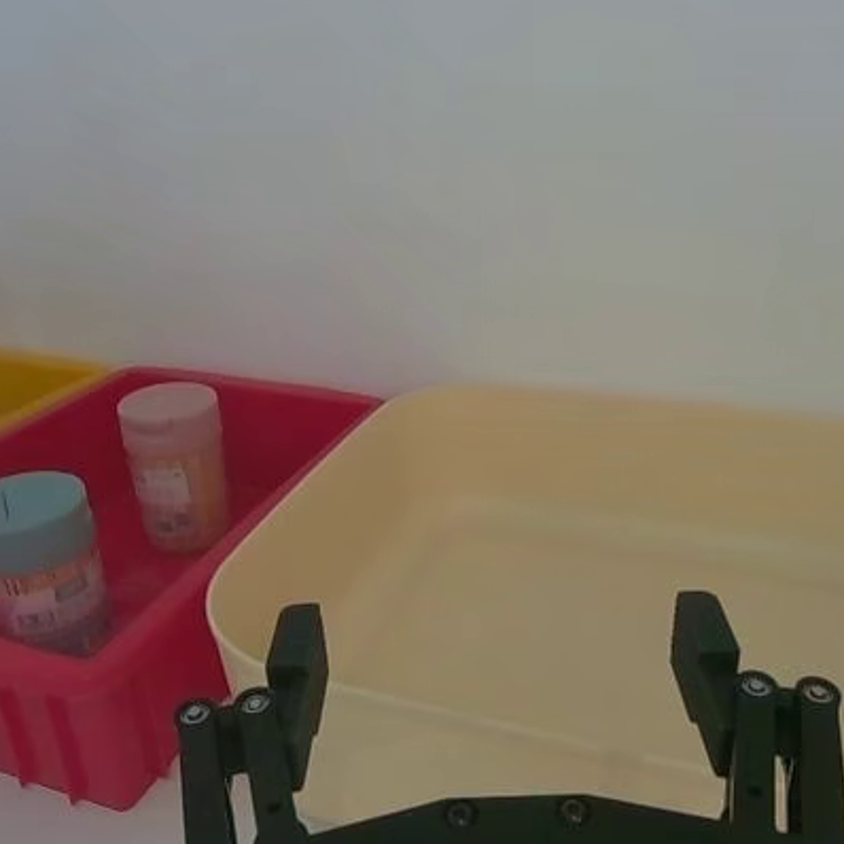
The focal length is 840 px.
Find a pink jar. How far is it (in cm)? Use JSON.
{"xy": [168, 420], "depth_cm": 41.2}
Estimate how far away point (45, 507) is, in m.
0.330
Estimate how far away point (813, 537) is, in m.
0.437
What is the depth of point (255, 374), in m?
0.515
